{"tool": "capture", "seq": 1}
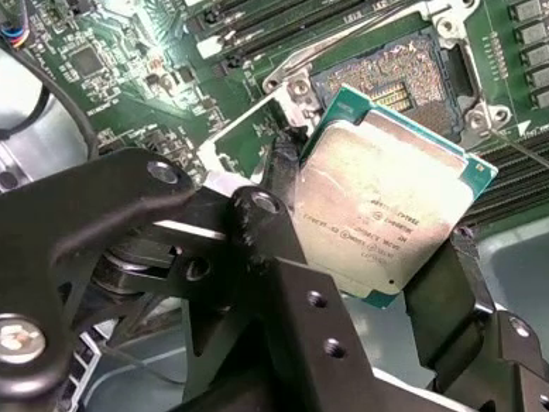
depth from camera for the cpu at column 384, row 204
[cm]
Around 14.0 cm.
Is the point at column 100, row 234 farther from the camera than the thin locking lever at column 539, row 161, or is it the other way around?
The thin locking lever at column 539, row 161.
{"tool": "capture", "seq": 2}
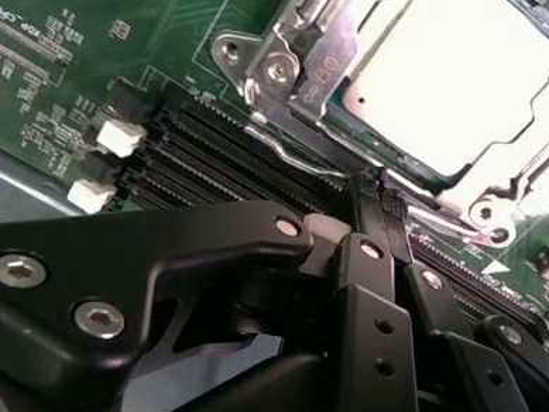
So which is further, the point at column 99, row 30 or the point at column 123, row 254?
The point at column 99, row 30.
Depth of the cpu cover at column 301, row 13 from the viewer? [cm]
Around 13.4 cm.
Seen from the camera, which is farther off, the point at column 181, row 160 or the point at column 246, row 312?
The point at column 181, row 160.
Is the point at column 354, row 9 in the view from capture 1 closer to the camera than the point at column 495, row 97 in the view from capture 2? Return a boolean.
False
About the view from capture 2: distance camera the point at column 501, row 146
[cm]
Around 14.3 cm.
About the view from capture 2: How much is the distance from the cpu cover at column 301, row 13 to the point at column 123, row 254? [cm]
Around 7.6 cm.
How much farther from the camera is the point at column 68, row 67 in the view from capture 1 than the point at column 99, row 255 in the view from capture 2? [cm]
18.9 cm.
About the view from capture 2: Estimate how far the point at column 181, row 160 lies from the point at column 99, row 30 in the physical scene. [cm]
Around 3.8 cm.
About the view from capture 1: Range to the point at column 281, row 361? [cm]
Around 7.8 cm.
